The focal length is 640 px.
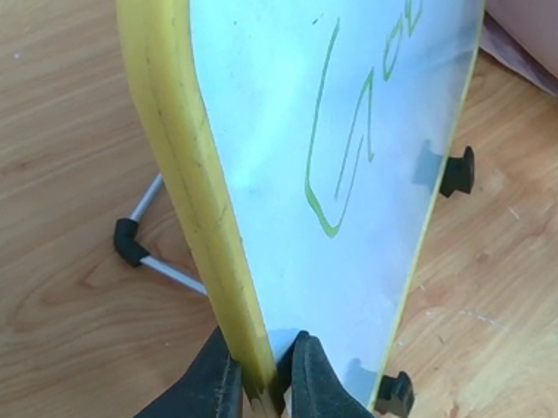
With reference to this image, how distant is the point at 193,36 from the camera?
0.08 m

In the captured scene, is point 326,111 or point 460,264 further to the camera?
point 460,264

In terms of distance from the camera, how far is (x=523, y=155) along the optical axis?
1.536 feet

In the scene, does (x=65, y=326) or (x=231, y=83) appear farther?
(x=65, y=326)

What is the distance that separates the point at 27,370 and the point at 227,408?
206 millimetres

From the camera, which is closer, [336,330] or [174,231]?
[336,330]

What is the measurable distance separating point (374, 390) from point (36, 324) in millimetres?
158

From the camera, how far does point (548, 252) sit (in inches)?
17.09

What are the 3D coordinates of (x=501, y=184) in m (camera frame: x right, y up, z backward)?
(0.154, 0.016, -0.445)

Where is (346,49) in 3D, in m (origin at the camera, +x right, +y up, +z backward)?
(0.014, 0.033, -0.136)

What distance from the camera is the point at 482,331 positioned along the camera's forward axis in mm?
380

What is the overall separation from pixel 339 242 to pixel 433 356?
0.724 feet

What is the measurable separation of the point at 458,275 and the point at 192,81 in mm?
341

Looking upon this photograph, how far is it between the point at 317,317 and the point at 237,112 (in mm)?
77

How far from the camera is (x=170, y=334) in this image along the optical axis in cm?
30.3

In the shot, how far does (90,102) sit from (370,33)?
0.23 metres

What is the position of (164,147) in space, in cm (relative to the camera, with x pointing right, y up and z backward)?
(-1.5, 0.8, -8.5)

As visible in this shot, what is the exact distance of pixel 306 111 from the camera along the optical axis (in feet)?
0.40

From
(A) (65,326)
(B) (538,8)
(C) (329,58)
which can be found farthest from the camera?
(B) (538,8)

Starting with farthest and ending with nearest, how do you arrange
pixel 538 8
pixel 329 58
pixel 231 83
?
pixel 538 8, pixel 329 58, pixel 231 83

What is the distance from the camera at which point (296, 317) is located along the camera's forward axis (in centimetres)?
13.8

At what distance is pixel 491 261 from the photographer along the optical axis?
40.9 cm

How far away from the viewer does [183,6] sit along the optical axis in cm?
7.5
